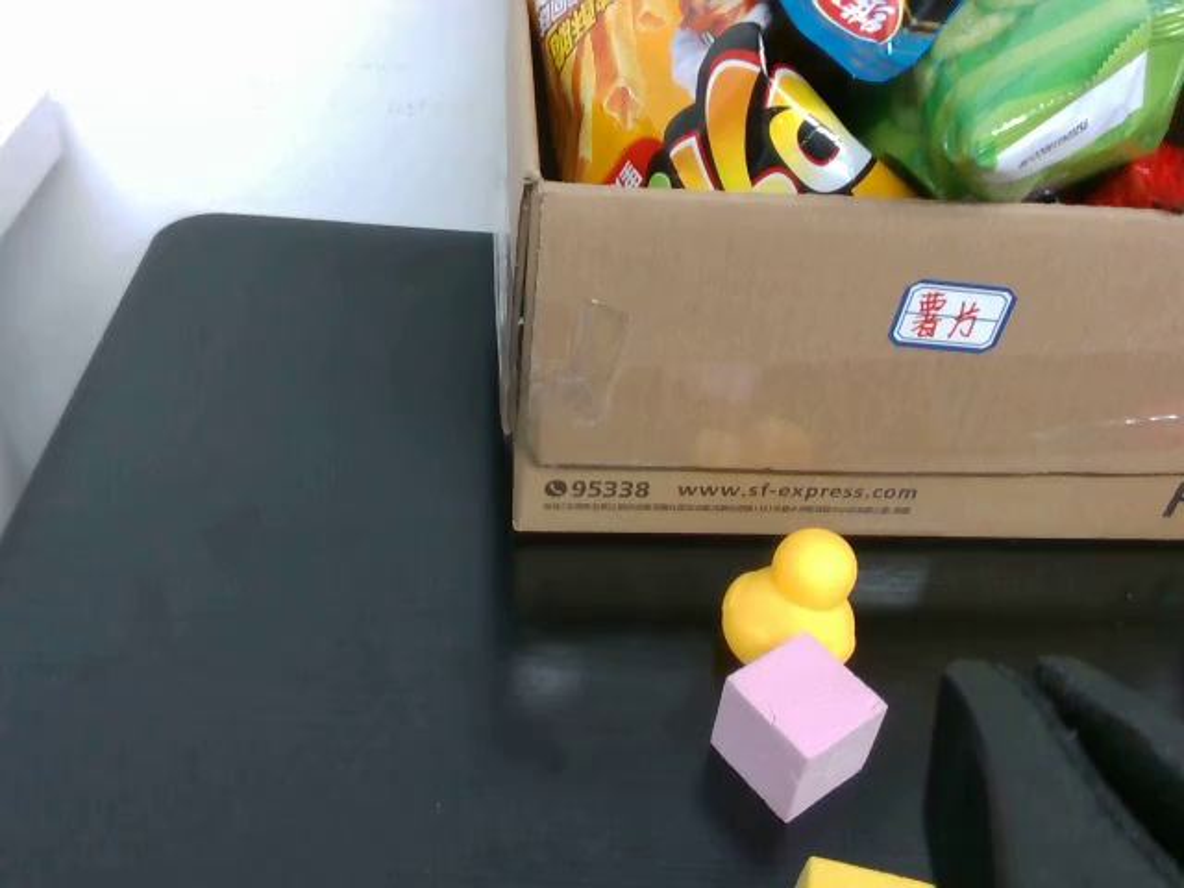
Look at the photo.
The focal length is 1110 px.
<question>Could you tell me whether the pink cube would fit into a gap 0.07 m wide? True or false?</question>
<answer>True</answer>
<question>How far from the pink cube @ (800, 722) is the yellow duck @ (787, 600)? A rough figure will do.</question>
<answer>0.06 m</answer>
